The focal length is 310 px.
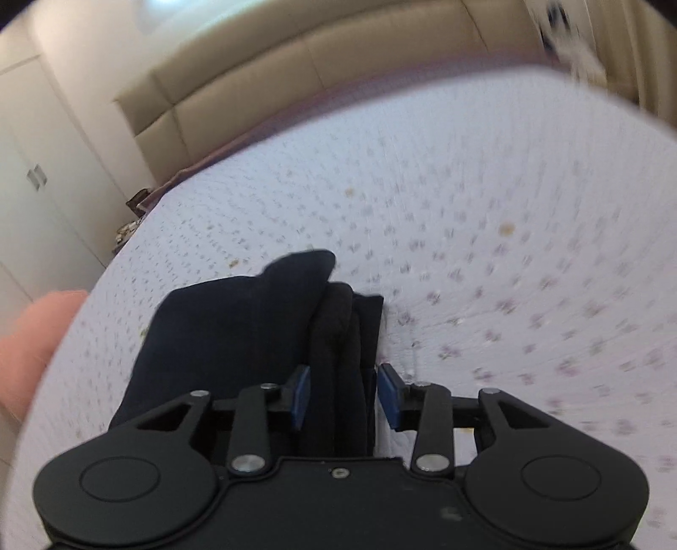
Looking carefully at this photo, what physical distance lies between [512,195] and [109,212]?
208.1 centimetres

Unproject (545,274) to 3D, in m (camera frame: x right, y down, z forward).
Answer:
(0.212, -0.026, 0.276)

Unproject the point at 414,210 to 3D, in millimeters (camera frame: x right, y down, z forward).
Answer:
(108, -129, 436)

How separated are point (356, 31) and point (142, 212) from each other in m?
1.559

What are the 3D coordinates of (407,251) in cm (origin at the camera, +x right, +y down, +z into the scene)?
(8.2, -5.8, 37.7)

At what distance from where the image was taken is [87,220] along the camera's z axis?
1370 mm

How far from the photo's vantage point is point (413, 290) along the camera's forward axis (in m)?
0.329

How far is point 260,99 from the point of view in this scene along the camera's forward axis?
3.484 ft

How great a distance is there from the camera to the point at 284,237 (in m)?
0.517

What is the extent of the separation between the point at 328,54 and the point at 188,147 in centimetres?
73.5

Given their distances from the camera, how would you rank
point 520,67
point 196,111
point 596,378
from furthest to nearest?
point 196,111 > point 520,67 > point 596,378

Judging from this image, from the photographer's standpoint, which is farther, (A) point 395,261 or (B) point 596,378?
(A) point 395,261

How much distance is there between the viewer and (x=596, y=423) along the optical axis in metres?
0.166

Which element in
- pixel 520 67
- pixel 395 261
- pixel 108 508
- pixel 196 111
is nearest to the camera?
pixel 108 508

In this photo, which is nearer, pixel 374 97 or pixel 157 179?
pixel 374 97

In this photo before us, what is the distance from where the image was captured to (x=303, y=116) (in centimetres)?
108.8

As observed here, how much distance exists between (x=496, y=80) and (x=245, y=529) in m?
1.266

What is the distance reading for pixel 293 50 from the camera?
937 mm

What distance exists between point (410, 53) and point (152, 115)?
3.857 ft

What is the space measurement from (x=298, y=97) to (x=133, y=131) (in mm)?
878

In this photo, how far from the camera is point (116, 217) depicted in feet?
5.157

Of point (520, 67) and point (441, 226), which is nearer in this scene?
point (441, 226)

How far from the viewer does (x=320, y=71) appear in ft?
3.216
